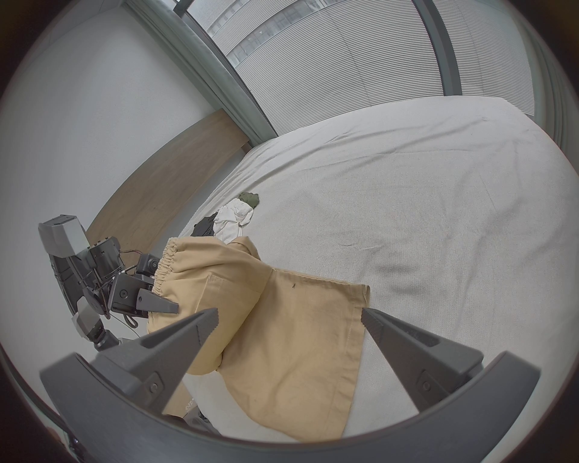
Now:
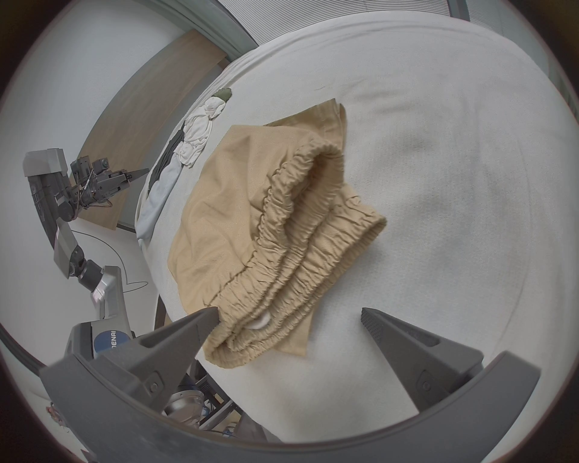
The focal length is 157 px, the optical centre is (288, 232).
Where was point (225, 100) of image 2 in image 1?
[253, 207]
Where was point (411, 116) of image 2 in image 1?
[416, 300]
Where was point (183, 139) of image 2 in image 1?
[212, 236]
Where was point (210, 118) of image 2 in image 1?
[240, 224]
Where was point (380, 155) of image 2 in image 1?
hidden
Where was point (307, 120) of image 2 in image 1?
[339, 291]
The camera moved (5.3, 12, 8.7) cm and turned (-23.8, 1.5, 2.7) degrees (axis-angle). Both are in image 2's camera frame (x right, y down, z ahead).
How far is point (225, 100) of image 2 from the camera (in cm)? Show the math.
In image 1: (253, 207)
Lens distortion: too large to triangulate
Estimated depth ≈ 39.2 cm
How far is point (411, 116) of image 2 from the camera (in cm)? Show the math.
In image 1: (416, 300)
Lens distortion: too large to triangulate
Estimated depth ≈ 10.3 cm
